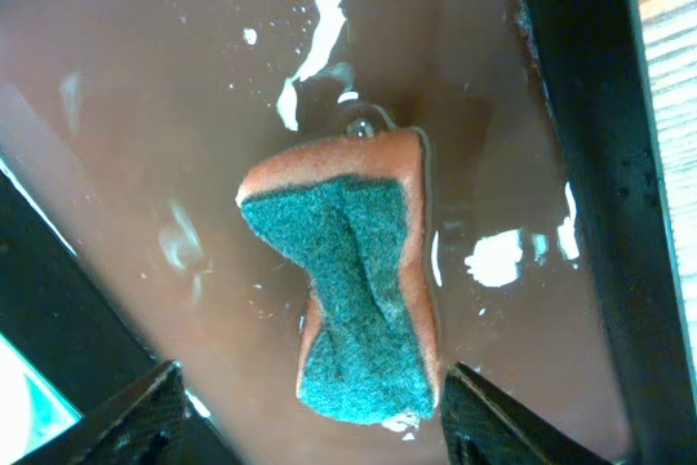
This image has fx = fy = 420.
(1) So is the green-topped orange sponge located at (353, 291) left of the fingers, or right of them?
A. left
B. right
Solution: B
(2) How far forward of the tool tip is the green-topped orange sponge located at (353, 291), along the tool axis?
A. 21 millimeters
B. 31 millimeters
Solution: A
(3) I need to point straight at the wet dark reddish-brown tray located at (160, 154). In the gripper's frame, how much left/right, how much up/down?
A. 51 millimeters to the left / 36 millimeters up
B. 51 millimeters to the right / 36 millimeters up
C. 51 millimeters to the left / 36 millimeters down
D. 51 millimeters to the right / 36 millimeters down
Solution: A
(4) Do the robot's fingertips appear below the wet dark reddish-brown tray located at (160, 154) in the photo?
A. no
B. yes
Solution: B
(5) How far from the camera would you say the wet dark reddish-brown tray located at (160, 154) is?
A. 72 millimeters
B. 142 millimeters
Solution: B
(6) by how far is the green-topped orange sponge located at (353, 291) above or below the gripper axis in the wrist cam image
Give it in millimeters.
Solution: 12 millimeters up.
